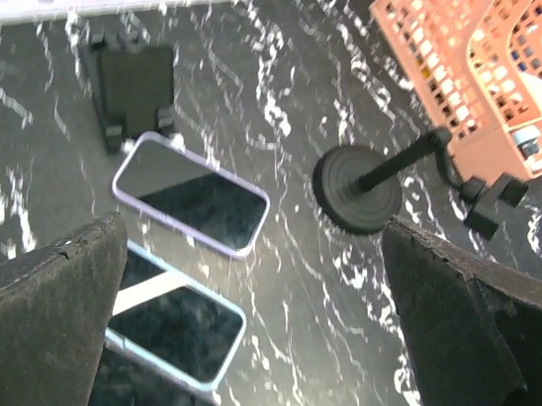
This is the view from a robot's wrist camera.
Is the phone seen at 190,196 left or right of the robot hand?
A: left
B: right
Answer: A
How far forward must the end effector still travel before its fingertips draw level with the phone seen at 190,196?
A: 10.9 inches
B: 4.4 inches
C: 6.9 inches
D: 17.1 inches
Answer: C
